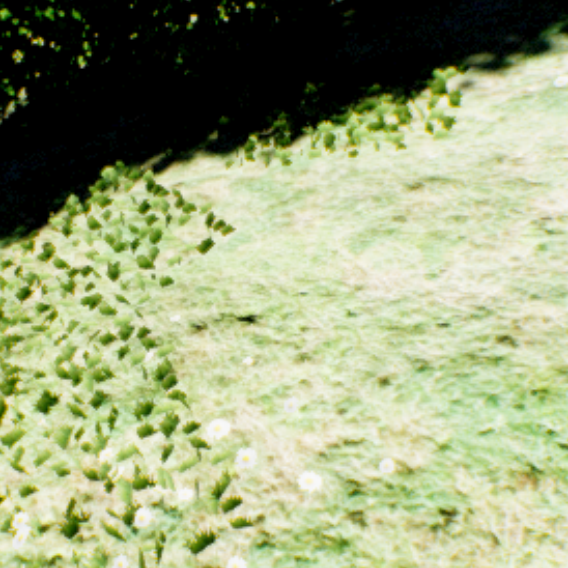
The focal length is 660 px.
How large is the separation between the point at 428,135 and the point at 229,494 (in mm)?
2538

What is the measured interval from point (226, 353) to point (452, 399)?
0.95 m

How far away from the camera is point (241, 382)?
8.93ft

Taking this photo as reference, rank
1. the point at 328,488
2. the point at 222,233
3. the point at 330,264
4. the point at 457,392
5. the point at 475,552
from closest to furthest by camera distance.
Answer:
the point at 475,552 < the point at 328,488 < the point at 457,392 < the point at 330,264 < the point at 222,233

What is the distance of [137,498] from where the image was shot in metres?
2.42

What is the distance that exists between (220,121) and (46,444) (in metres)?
2.92

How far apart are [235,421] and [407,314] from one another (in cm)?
84

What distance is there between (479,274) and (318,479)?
1.18 meters

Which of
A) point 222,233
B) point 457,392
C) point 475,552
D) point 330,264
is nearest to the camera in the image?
point 475,552

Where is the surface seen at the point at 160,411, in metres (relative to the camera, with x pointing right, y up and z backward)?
(-0.52, -0.53, -2.66)

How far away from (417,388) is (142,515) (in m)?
1.10

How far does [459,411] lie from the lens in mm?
2403

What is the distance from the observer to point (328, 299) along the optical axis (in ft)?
9.94

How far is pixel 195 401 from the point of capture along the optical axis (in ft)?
8.83

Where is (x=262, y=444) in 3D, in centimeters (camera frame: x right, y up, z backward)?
(-10, -60, -246)

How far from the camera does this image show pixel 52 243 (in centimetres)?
419

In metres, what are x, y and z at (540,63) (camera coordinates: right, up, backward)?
(1.52, 1.34, -4.42)

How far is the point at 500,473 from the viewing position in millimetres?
2199

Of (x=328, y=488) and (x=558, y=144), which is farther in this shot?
(x=558, y=144)

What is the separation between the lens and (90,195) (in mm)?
4618

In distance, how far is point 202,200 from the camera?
13.5 feet

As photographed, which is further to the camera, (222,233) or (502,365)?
(222,233)

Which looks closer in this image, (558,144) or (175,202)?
(558,144)
